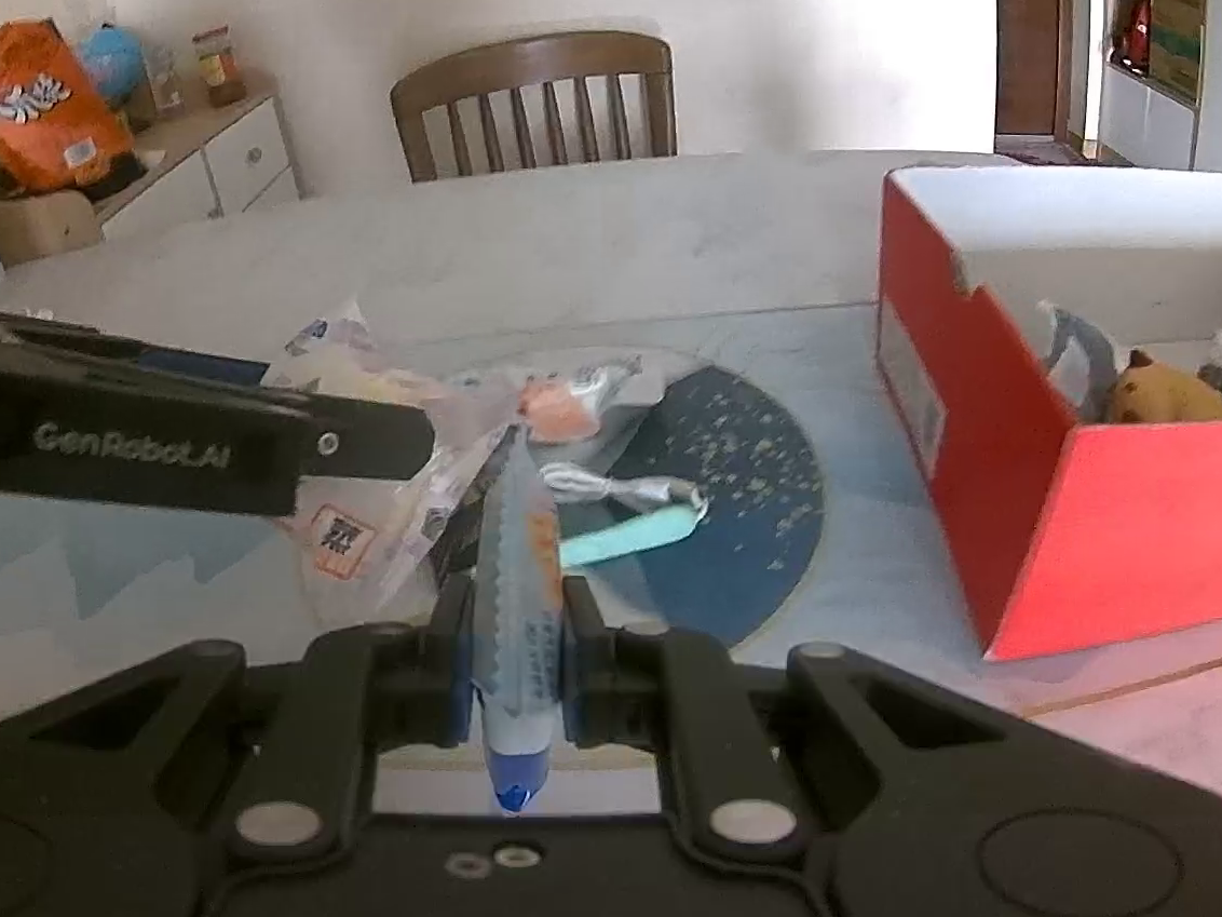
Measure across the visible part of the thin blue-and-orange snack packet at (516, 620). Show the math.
True size ~ 1.4 cm
Edges: (472, 620), (562, 620)
Apparent size = 562 - 472 = 90 px
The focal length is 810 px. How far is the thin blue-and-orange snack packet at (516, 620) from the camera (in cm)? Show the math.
Depth = focal length * true size / apparent size = 810 * 1.4 / 90 = 12.6 cm
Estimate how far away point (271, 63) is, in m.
1.316
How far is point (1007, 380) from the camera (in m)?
0.233
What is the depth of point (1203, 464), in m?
0.183
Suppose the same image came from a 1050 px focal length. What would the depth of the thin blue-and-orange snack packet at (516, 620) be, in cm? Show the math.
Depth = focal length * true size / apparent size = 1050 * 1.4 / 90 = 16.3 cm
